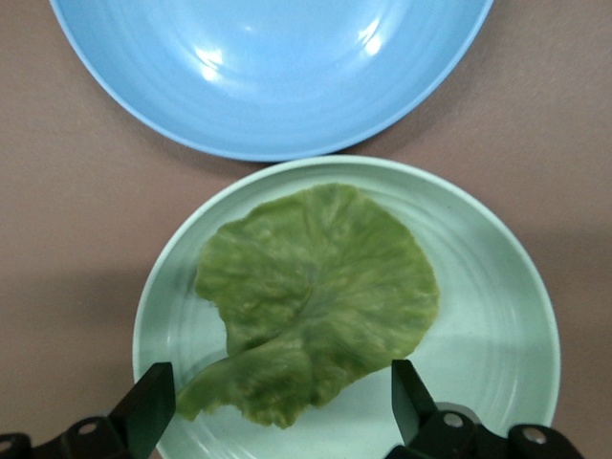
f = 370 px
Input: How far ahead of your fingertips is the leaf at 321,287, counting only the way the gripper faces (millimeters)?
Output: About 22 mm.
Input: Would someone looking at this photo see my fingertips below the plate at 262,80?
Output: Yes.
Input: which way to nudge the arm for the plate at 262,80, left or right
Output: Left.
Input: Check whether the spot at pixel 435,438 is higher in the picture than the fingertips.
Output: No.
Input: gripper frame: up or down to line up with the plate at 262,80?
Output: Up.
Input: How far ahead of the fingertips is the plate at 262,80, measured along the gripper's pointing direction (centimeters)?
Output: About 3.2 cm.
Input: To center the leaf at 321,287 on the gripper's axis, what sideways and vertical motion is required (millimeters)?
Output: Right 18 mm, up 30 mm.
